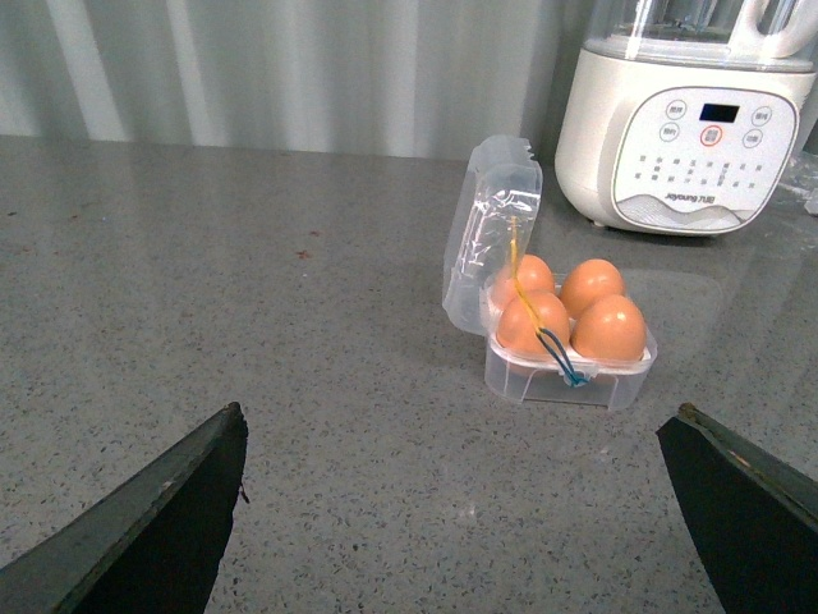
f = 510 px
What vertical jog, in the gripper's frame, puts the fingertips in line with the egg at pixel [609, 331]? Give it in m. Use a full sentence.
In the gripper frame, the vertical correction needed to align with the egg at pixel [609, 331] is 0.085m down.
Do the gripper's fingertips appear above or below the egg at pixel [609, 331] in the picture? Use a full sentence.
The gripper's fingertips appear below the egg at pixel [609, 331] in the picture.
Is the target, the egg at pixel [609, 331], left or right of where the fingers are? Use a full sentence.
Aligning the TCP with the egg at pixel [609, 331] requires a shift to the right.
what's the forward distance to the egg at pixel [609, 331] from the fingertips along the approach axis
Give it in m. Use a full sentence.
Projected onto the approach axis, the distance from the fingertips to the egg at pixel [609, 331] comes to 0.170m.
